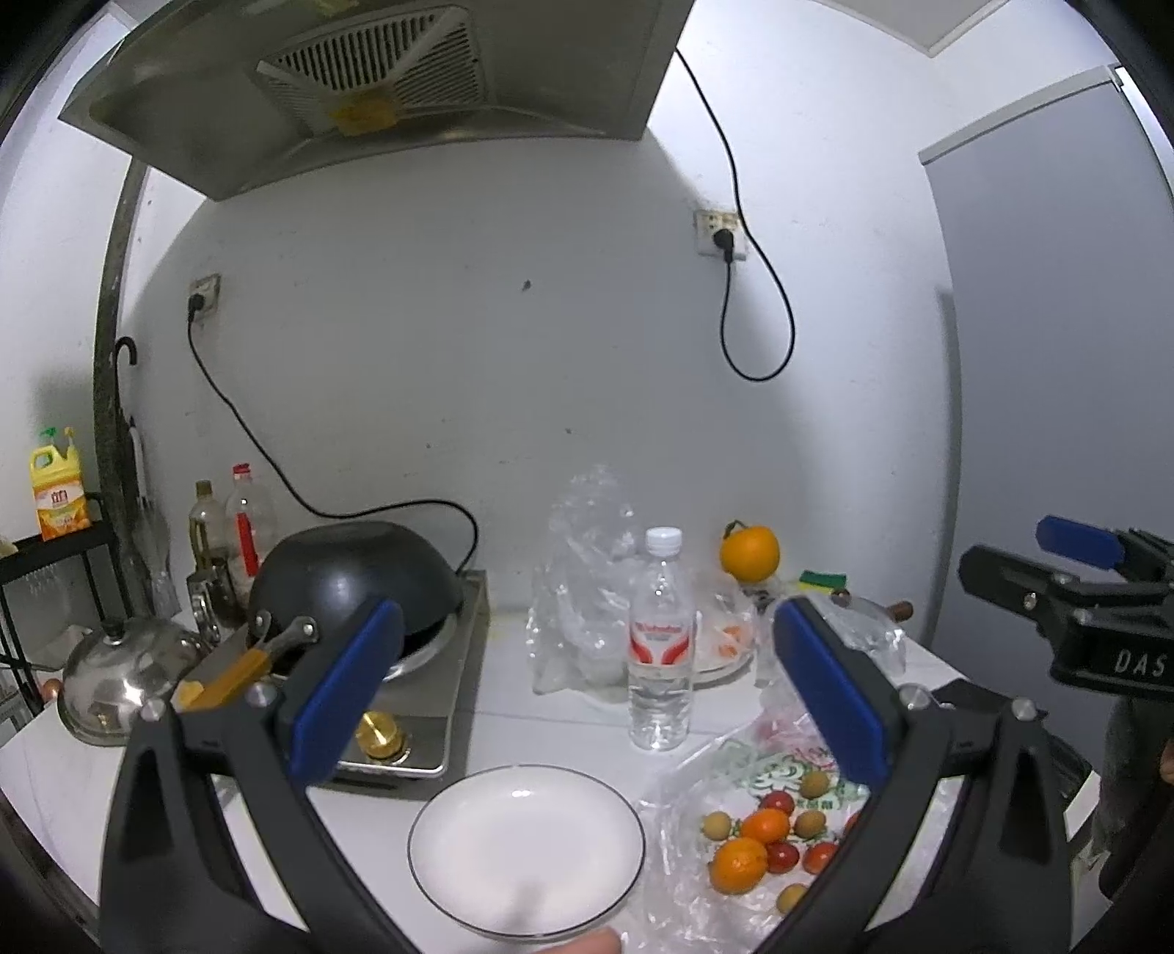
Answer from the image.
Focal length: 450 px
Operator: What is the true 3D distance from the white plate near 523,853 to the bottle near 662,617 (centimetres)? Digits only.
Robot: 24
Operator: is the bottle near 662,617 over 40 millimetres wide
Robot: yes
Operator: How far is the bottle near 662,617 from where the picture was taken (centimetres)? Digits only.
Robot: 37
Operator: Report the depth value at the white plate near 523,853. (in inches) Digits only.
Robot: 10
